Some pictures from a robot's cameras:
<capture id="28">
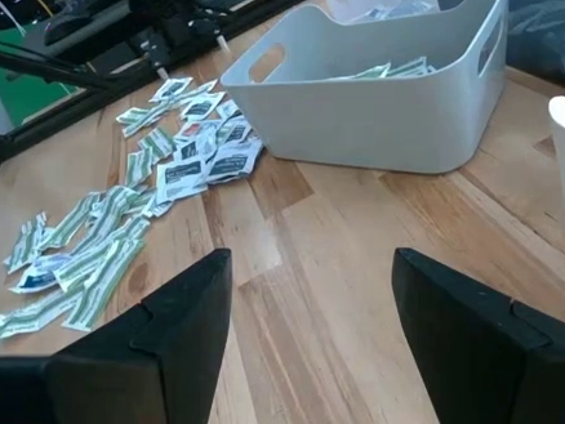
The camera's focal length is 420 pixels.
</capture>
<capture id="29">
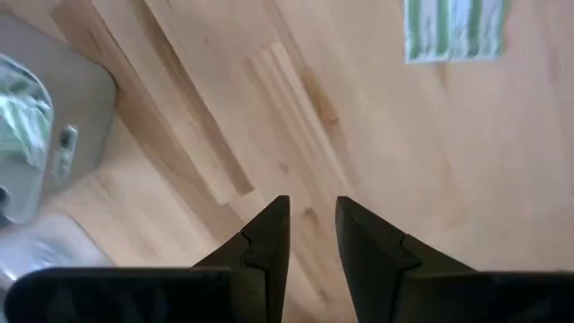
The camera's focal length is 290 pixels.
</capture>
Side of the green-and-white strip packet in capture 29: right.
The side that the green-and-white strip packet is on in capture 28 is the left.
